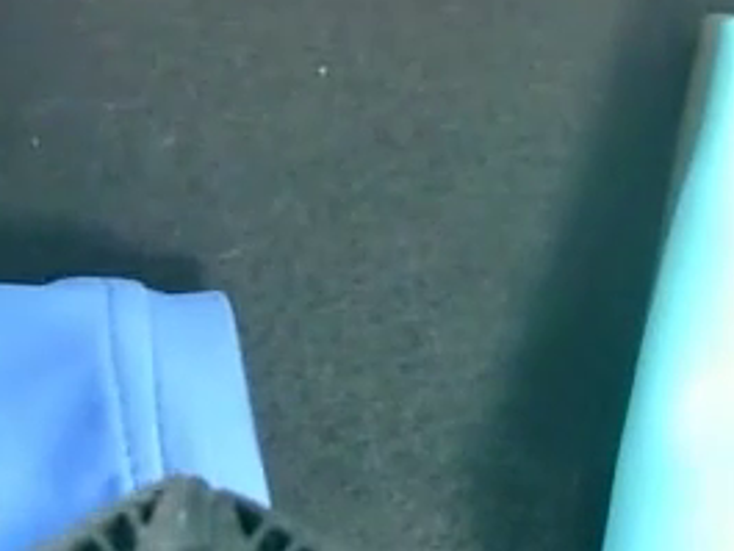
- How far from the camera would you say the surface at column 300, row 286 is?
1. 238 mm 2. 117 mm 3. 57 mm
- 1.
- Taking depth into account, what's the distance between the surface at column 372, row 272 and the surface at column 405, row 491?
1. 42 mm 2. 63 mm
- 1.
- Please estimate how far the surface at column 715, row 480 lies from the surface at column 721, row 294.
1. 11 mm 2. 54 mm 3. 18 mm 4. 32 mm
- 4.
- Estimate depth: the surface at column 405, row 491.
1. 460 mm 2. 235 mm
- 2.
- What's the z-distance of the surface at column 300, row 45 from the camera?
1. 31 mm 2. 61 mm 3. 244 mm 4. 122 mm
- 3.
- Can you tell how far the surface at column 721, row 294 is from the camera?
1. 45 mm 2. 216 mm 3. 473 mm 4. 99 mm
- 2.
